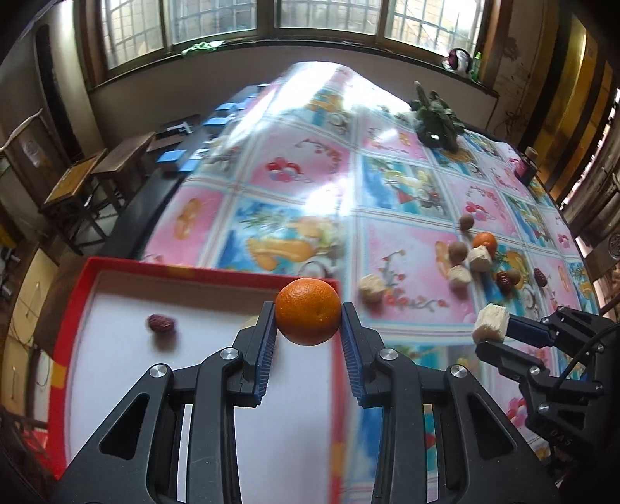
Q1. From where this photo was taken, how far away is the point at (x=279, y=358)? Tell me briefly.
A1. 17.3cm from the camera.

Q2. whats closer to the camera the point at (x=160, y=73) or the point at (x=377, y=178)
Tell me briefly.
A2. The point at (x=377, y=178), it seems.

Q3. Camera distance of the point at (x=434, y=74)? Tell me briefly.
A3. Estimated at 87.6cm.

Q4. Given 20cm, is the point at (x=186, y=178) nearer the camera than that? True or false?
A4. False

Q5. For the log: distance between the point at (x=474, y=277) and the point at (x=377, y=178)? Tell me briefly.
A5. About 19.1cm apart.

